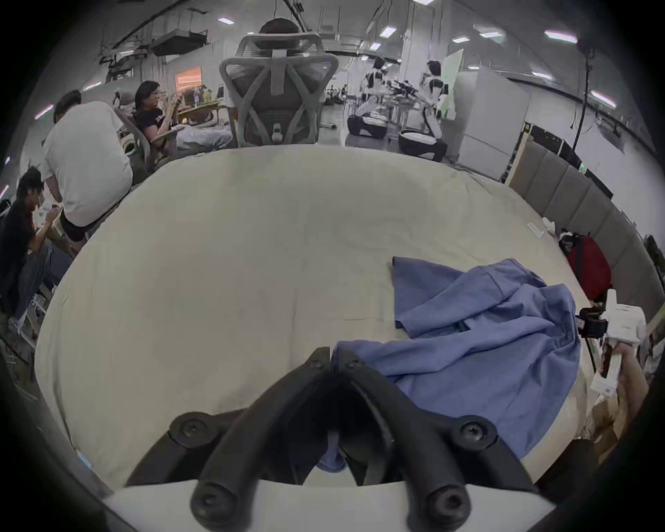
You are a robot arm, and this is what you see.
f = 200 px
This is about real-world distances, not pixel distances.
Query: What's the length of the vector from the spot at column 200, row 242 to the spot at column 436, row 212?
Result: Roughly 549 mm in a straight line.
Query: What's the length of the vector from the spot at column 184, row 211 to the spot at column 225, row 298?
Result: Roughly 325 mm in a straight line.
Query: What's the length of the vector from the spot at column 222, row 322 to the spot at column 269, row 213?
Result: Roughly 249 mm in a straight line.
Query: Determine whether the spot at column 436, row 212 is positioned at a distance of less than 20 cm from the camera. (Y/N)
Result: N
